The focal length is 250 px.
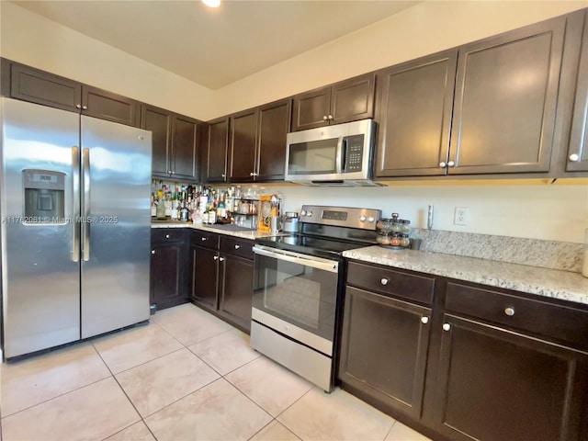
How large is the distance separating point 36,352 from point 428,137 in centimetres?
304

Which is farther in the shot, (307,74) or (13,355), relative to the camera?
(307,74)

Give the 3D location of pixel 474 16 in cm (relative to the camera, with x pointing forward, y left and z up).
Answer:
(167, -119, 134)

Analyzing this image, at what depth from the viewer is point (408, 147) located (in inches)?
63.8

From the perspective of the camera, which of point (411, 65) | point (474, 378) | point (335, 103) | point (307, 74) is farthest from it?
point (307, 74)

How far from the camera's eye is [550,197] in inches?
56.1

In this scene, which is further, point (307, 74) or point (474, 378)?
point (307, 74)

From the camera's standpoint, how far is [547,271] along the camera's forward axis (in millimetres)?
1326

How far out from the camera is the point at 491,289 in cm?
113

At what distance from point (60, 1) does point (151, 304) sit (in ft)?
8.89

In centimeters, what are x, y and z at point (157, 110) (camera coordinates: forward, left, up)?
(276, 148, 119)

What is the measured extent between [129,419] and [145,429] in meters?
0.13

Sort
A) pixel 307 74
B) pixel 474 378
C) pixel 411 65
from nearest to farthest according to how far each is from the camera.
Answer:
pixel 474 378 → pixel 411 65 → pixel 307 74

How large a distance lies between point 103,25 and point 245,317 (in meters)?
2.94

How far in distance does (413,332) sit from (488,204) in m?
0.95

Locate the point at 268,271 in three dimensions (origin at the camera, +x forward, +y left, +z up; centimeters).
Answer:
(195, 19, -39)

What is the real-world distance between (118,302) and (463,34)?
10.8 feet

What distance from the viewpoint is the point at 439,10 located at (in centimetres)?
180

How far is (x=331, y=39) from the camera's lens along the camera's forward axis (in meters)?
2.37

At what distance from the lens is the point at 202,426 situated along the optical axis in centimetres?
134

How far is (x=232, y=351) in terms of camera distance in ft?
6.66

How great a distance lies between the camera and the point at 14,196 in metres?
1.66

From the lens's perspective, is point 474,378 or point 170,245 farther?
point 170,245
